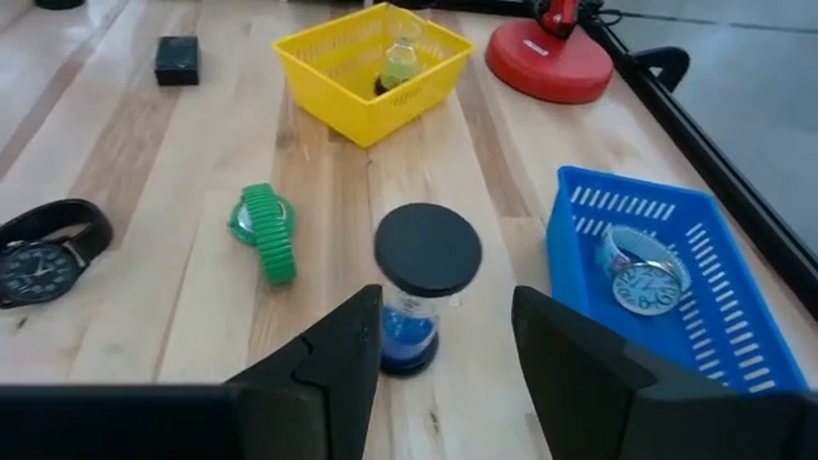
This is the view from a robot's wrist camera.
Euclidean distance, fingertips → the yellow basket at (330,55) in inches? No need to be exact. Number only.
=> 14
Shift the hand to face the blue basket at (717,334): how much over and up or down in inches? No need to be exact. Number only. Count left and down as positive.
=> [-7, 4]
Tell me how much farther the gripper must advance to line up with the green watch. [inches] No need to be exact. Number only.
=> 6
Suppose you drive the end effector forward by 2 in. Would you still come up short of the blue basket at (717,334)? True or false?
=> True
